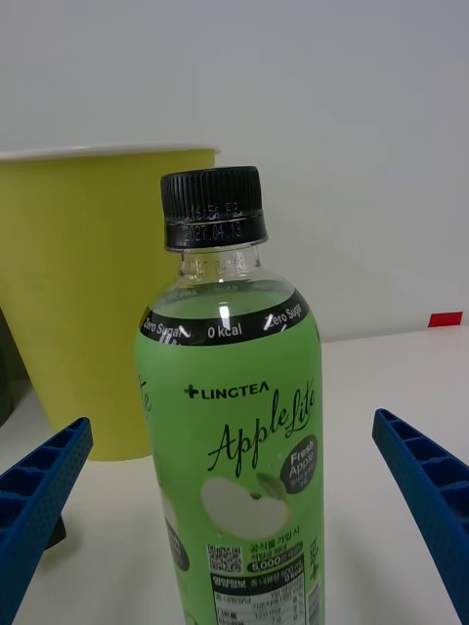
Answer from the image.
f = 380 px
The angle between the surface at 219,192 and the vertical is 3°.
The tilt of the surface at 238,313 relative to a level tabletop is 44°.
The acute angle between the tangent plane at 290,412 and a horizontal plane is 89°.
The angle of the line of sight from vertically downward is 71°.
